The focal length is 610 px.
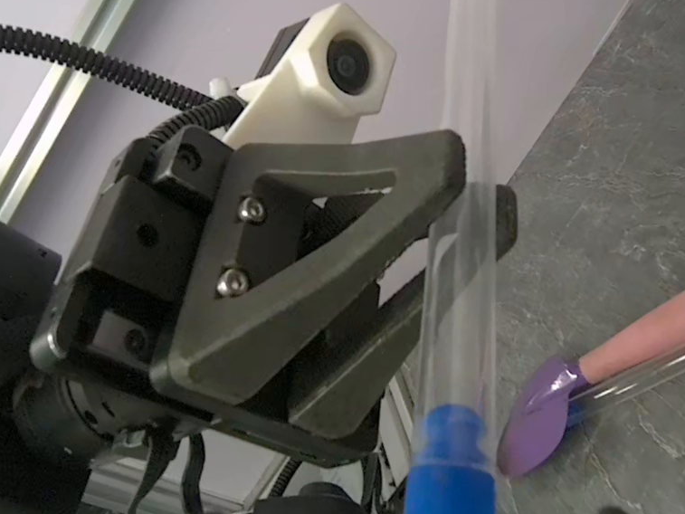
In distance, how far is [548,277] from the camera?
19.21 inches

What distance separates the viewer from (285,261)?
0.16 metres

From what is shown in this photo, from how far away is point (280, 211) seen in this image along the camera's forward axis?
0.550ft

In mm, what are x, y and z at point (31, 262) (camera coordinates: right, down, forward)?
(-105, 1, 223)

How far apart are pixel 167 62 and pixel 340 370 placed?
450 mm

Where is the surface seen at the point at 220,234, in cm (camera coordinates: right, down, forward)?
(-3.1, -0.6, 16.4)

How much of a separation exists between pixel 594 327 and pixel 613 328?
1.9 cm

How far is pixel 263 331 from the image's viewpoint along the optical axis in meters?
0.14

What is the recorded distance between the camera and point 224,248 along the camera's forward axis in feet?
0.53

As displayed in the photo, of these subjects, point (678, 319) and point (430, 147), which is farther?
point (678, 319)

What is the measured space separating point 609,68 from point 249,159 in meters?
0.47

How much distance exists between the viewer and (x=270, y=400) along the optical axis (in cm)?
16.6

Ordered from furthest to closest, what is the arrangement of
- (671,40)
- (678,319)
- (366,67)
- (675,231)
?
(671,40), (675,231), (678,319), (366,67)

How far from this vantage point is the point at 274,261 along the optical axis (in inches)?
6.36

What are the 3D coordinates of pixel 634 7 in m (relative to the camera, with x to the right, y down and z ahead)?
(0.274, -0.217, 0.526)

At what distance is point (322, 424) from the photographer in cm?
16.7

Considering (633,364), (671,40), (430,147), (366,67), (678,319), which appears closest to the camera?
(430,147)

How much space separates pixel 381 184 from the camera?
14.4cm

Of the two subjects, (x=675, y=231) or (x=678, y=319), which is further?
(x=675, y=231)

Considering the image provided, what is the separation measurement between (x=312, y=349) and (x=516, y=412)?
1.036 ft

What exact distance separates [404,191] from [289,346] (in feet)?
0.14

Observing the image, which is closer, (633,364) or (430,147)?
(430,147)

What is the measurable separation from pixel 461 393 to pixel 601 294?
1.196 ft
